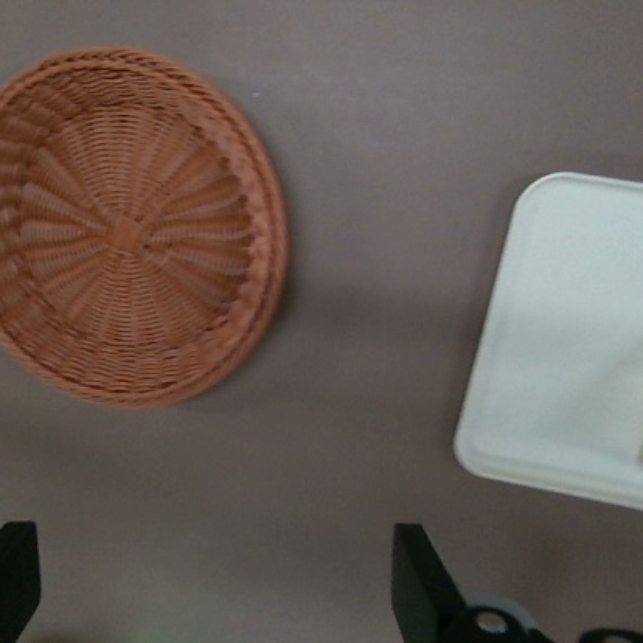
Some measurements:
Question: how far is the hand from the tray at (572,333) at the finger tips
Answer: 43.5 centimeters, roughly.

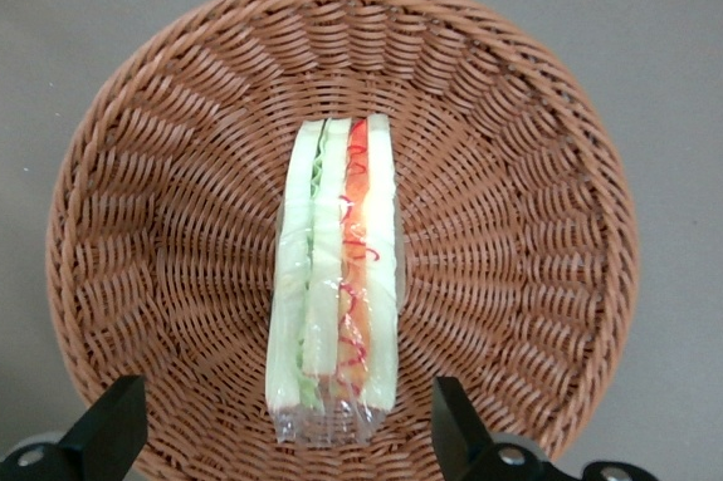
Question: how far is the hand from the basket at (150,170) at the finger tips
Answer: 15.8 centimeters, roughly.

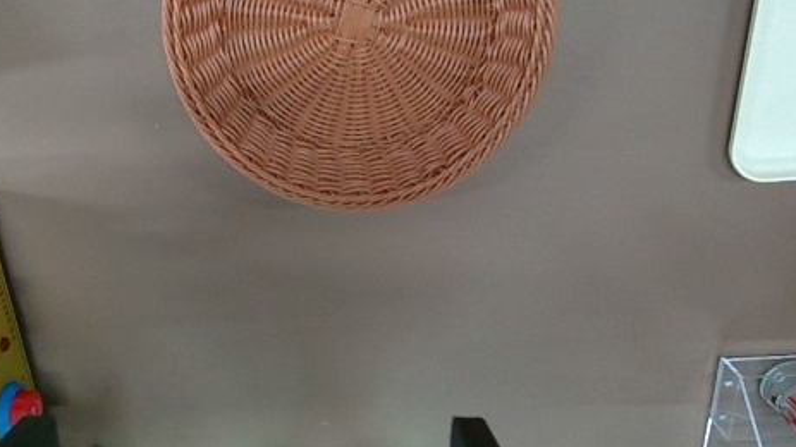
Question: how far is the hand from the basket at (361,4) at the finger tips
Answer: 43.3 centimeters, roughly.

